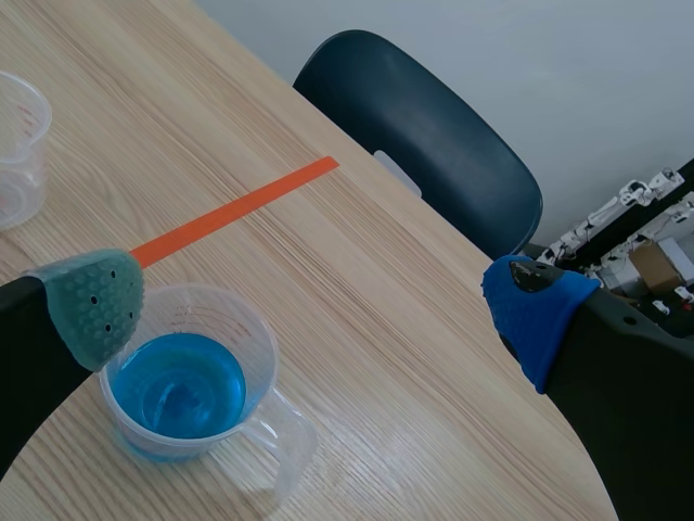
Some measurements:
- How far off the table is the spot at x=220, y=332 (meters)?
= 0.051
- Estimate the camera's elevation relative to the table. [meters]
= 0.318
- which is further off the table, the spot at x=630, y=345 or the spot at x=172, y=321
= spot at x=630, y=345
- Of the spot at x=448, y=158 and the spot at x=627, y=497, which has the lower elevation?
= spot at x=448, y=158
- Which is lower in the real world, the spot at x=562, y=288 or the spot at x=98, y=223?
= spot at x=98, y=223
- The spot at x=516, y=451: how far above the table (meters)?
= 0.000
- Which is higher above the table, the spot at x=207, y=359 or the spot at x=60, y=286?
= spot at x=60, y=286
